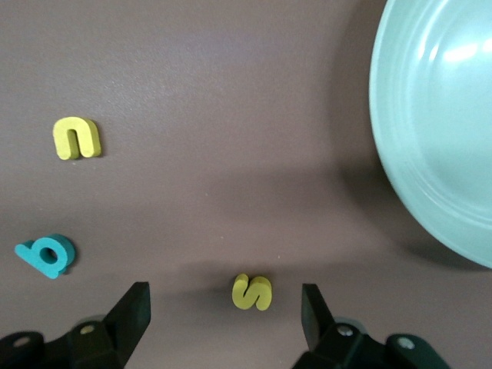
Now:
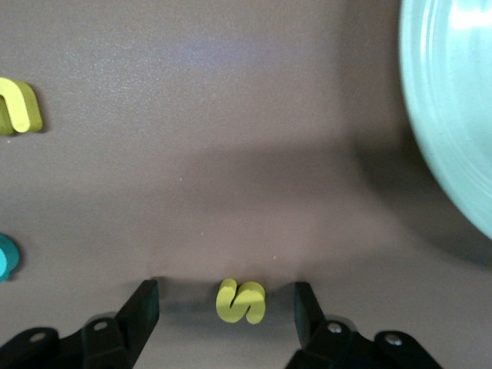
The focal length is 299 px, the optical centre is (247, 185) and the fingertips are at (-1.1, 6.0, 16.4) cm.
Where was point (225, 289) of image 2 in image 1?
[239, 282]
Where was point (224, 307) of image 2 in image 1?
[238, 296]
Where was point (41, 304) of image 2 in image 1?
[89, 294]
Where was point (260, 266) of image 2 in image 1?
[268, 264]
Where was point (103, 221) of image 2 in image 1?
[143, 226]
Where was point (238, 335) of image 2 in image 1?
[249, 320]
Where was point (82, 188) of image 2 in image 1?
[128, 200]
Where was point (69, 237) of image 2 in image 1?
[116, 239]
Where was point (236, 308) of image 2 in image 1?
[248, 297]
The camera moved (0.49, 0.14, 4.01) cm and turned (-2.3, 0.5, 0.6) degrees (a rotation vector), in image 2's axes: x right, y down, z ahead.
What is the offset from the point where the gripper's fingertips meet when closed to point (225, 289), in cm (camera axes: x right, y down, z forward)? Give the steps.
Match in image 1: (239, 282)
Lens distortion: small
Without the rotation = (239, 282) rotated by (2.3, -0.5, -0.6) degrees = (237, 269)
Shift in y = 269 - 289 = -20 px
Pixels from centre = 269 - 185 = 84 px
Depth = (focal length × move down - pixels from centre × move ahead) / shift = (299 × 0.14 - 84 × 4.01) / (-20) = (41.86 - 336.84) / (-20) = -294.98 / (-20) = 14.7 cm
Right of the camera = (x - centre x) × depth / focal length = (225 - 247) × 14.7 / 299 = -1.1 cm
Down from the camera = (y - centre y) × depth / focal length = (289 - 185) × 14.7 / 299 = 5.1 cm
From the fingertips = (right, down, depth) - fingertips = (-1.1, 5.1, 14.7) - (-1.1, 6.0, 16.4) = (0.0, -0.9, -1.7) cm
Between the fingers? yes
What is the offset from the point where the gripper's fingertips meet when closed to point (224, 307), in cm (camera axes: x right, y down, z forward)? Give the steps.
Match in image 1: (238, 296)
Lens distortion: small
Without the rotation = (238, 296) rotated by (2.3, -0.5, -0.6) degrees = (237, 283)
Shift in y = 283 - 307 = -24 px
Pixels from centre = 283 - 185 = 98 px
Depth = (focal length × move down - pixels from centre × move ahead) / shift = (299 × 0.14 - 98 × 4.01) / (-24) = (41.86 - 392.98) / (-24) = -351.12 / (-24) = 14.6 cm
Right of the camera = (x - centre x) × depth / focal length = (224 - 247) × 14.6 / 299 = -1.1 cm
Down from the camera = (y - centre y) × depth / focal length = (307 - 185) × 14.6 / 299 = 6.0 cm
From the fingertips = (right, down, depth) - fingertips = (-1.1, 6.0, 14.6) - (-1.1, 6.0, 16.4) = (0.0, 0.0, -1.8) cm
Between the fingers? yes
